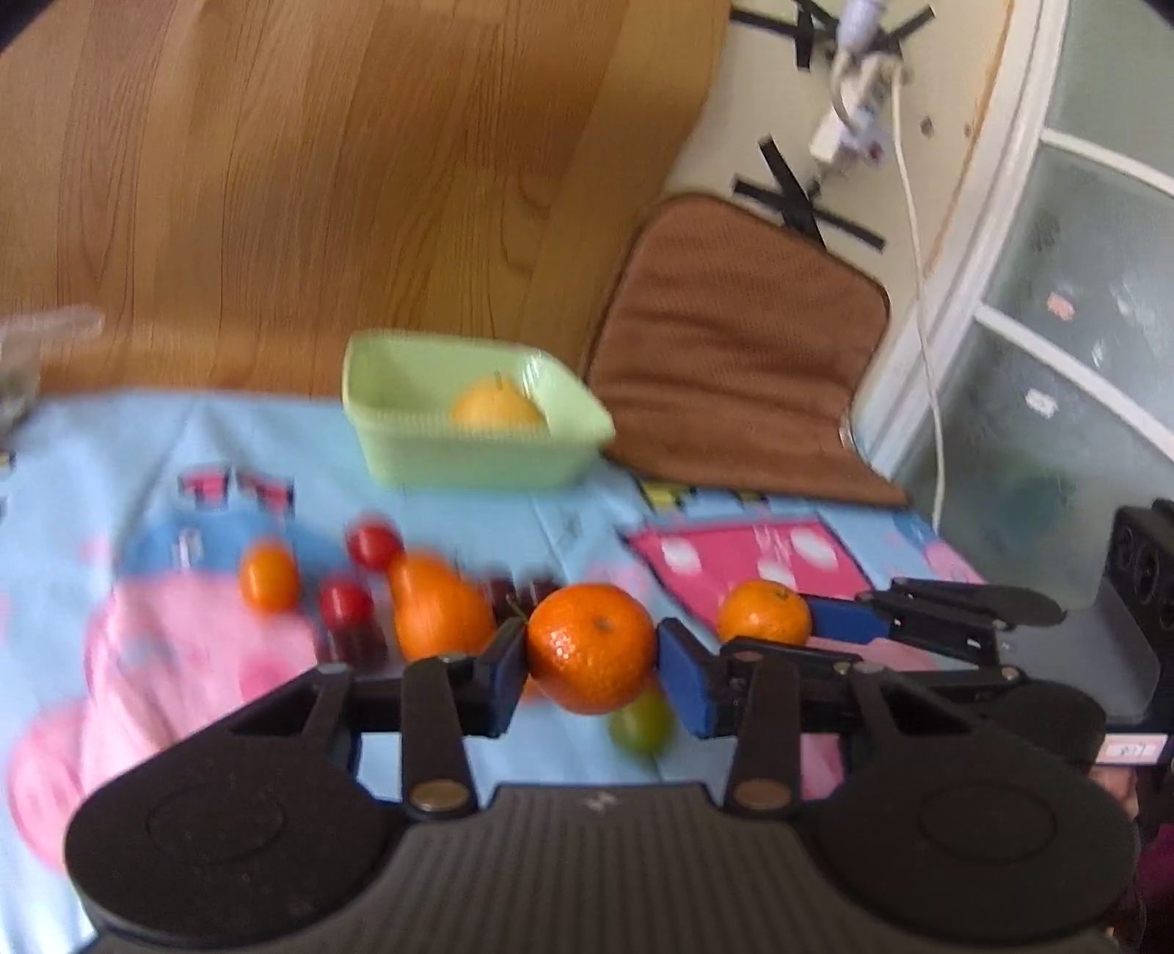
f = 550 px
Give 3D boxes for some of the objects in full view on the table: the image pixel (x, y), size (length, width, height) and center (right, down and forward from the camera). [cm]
orange cherry tomato: [270, 582], [2.6, 2.6, 2.6], [-13.8, 4.6, 20.6] cm

